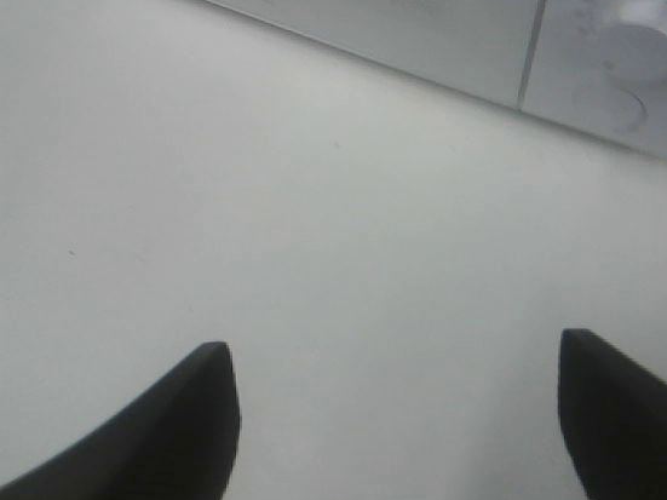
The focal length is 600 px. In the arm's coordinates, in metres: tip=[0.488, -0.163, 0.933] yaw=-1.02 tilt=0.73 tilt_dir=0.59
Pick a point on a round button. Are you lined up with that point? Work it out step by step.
Round button: pixel (644, 33)
Where the gripper would land if lowered vertically: (391, 423)
Error right in the image ≈ 0.103 m
Error up in the image ≈ 0.145 m
Image right, in the arm's axes = (cos(yaw), sin(yaw)) = (cos(-1.02), sin(-1.02)) = (0.523, -0.852)
Image up, in the arm's axes = (-sin(yaw), cos(yaw)) = (0.852, 0.523)
Move = error right · image right + error up · image up = 0.103 · (0.523, -0.852) + 0.145 · (0.852, 0.523) = (0.177, -0.012) m
Target = tip + move = (0.488, -0.163) + (0.177, -0.012) = (0.665, -0.175) m
Length of the move = √(0.177² + (-0.012)²) = 0.177 m
Lined up (within 0.02 m)? 0.177 ≥ 0.02, so no
